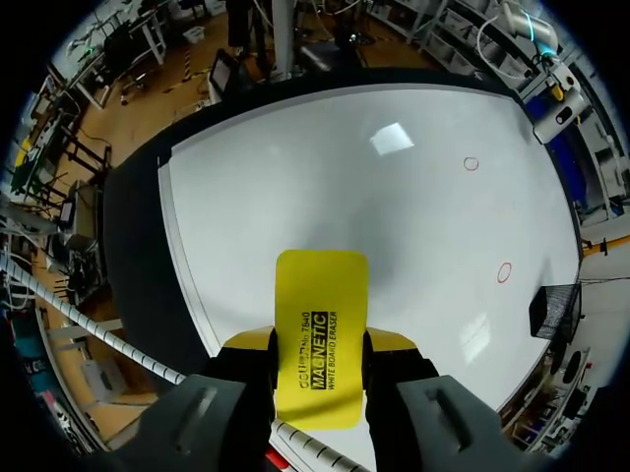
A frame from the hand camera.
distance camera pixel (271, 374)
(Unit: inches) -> roughly 2.8 inches
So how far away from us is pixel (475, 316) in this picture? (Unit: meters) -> roughly 0.186 meters
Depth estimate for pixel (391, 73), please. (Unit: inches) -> roughly 9.5 inches
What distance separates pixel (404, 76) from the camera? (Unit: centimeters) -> roughly 24.4 centimeters
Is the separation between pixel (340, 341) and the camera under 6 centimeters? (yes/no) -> no
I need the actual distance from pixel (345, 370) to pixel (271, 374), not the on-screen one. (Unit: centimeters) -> roughly 3.5 centimeters
